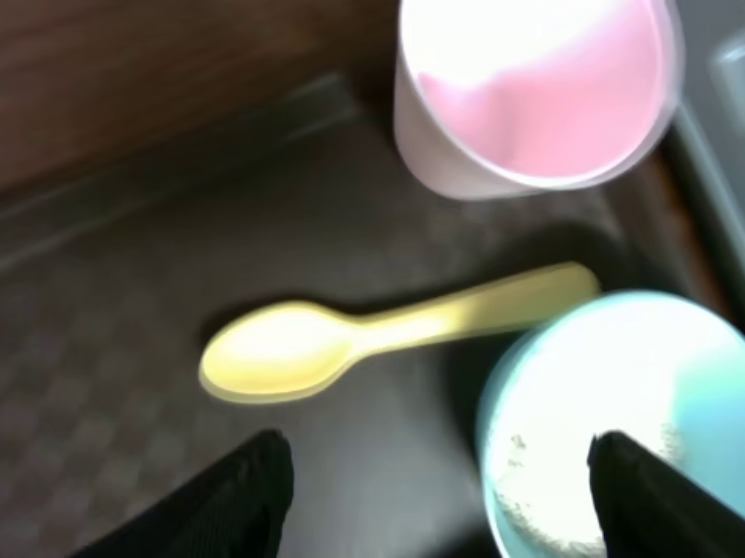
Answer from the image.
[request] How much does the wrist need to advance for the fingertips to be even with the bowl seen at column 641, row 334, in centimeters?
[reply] about 10.0 cm
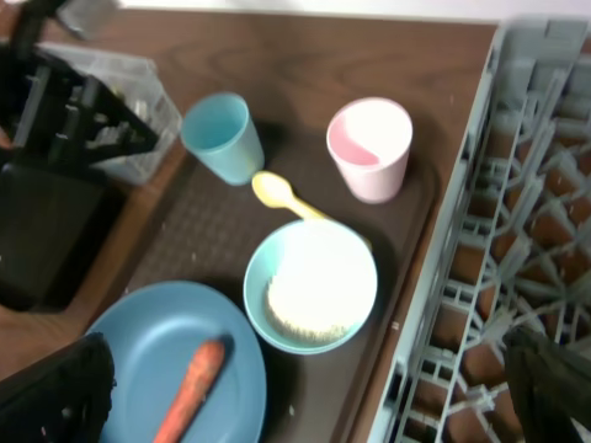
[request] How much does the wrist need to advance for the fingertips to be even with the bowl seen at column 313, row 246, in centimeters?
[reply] about 27.3 cm
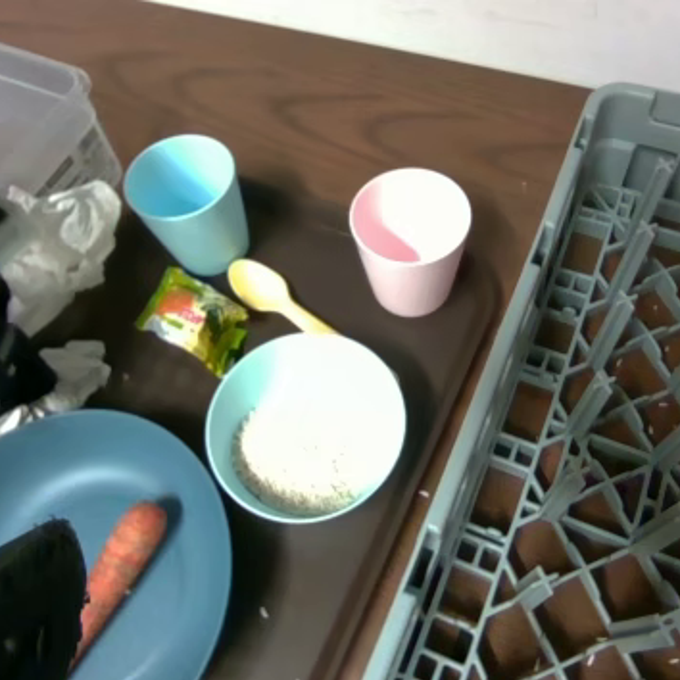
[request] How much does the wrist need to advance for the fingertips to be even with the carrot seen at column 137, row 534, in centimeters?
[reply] about 21.5 cm
